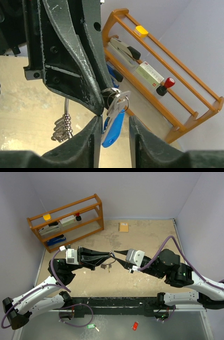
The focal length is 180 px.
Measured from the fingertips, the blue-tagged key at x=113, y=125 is 0.2 inches away.
